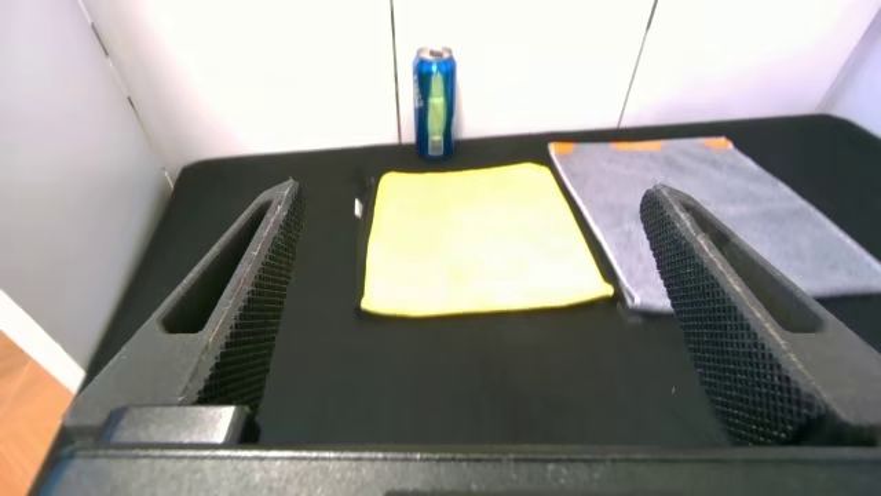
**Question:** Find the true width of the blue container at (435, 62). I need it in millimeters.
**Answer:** Something like 62 mm.

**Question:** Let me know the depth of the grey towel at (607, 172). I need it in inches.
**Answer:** Maybe 28.5 in.

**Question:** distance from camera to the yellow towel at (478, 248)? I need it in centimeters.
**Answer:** Somewhere near 59.4 cm.

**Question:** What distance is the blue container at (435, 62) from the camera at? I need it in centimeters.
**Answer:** About 64.6 cm from the camera.

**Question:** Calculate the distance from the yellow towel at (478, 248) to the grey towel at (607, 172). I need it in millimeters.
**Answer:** Just about 288 mm.

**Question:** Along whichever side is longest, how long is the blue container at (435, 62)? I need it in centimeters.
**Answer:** My estimate is 16.6 cm.

